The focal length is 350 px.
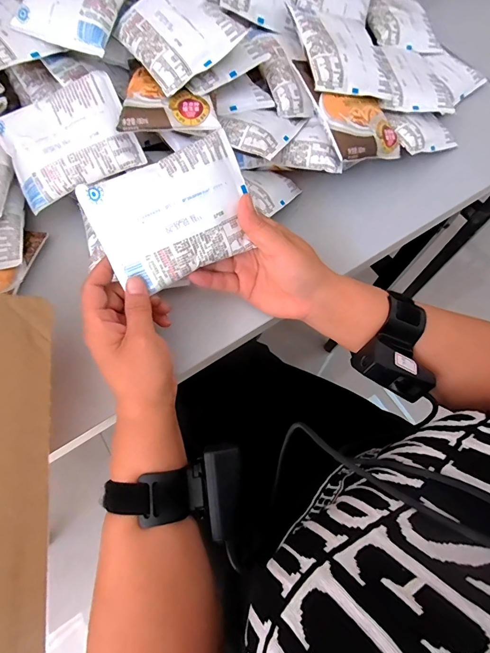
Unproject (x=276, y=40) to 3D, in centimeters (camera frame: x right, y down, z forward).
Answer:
(3.5, -32.2, 39.7)

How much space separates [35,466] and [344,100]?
443mm

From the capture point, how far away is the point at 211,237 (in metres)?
0.298

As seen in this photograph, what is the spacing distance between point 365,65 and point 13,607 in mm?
554

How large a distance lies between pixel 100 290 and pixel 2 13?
31.4 cm

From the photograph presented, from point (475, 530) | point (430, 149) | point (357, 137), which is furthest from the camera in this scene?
point (430, 149)

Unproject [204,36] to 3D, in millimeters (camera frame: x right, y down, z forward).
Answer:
(-38, -270, 329)

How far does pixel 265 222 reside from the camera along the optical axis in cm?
30.5

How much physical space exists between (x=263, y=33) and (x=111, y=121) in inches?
8.31

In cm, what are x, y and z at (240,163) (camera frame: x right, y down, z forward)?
(-0.4, -18.0, 39.1)

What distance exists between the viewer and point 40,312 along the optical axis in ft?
0.995

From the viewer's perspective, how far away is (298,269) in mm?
301

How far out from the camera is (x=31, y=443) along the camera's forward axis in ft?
0.857

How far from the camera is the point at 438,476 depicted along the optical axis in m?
0.229

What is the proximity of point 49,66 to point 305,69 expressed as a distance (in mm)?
265

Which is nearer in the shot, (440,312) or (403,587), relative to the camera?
(403,587)

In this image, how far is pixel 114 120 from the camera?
35.0 cm

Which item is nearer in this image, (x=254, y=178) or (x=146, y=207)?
(x=146, y=207)

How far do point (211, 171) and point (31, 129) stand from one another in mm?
202

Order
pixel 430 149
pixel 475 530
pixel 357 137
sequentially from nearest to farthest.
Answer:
pixel 475 530
pixel 357 137
pixel 430 149

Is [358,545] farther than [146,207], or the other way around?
[146,207]

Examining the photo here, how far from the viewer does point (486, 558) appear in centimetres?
18.2

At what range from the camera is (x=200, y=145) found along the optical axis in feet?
0.943
